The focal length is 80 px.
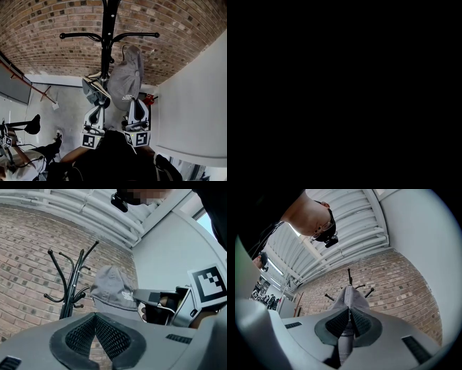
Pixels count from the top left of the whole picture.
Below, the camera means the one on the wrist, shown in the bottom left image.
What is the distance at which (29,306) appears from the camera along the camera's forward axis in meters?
0.349

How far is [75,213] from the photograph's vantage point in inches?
33.03

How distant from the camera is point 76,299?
316 mm

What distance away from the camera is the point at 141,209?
3.866 feet

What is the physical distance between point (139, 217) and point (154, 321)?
179.2 centimetres

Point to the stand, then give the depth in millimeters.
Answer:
(69, 282), 373 millimeters

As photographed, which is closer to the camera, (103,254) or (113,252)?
(103,254)

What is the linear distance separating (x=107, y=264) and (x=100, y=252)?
201 mm

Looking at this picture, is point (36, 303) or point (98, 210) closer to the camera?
point (36, 303)

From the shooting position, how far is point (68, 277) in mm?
630

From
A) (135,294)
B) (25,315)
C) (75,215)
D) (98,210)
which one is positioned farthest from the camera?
(98,210)

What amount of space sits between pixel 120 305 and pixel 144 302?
0.050m

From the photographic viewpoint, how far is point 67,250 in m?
0.718

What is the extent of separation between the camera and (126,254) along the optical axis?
4.905 feet

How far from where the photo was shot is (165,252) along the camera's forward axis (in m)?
1.090

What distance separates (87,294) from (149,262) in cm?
107.8

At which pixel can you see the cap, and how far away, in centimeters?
(113, 290), 17.8 centimeters

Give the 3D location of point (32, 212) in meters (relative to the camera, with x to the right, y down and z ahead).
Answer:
(-1.124, -1.016, 0.530)

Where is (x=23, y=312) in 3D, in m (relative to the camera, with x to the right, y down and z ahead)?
(-0.588, 0.251, 0.306)
